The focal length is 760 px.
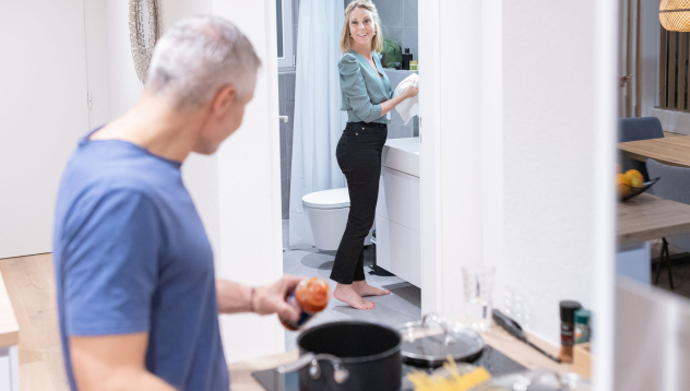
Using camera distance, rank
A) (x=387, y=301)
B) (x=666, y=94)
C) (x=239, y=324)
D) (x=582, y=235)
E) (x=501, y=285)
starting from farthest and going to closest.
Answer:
(x=387, y=301) → (x=239, y=324) → (x=501, y=285) → (x=582, y=235) → (x=666, y=94)

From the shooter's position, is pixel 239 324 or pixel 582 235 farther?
pixel 239 324

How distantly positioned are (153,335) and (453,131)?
92.2 inches

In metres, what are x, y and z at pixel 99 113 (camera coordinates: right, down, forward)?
(-1.74, -0.58, 5.39)

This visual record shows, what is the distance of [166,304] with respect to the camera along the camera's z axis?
1.09m

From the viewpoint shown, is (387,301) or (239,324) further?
(387,301)

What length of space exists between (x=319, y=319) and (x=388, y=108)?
3.77 feet

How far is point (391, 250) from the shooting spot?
4241mm

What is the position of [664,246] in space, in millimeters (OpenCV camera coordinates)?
(327, 52, 774)

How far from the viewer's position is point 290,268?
476 cm

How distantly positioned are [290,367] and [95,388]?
311 mm

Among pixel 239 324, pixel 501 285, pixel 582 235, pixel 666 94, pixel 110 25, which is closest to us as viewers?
pixel 666 94

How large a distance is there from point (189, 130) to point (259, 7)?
1845mm

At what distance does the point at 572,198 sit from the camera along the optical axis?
4.39ft

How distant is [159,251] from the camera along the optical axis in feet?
3.44

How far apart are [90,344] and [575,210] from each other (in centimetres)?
83

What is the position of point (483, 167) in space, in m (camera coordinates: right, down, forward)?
(0.61, -0.12, 3.32)

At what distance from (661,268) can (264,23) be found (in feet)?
7.74

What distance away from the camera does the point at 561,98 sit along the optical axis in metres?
1.31

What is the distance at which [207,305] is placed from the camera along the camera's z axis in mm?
1151

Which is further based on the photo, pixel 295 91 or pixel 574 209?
pixel 295 91

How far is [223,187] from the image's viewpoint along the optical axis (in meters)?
2.92

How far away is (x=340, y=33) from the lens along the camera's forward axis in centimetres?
521
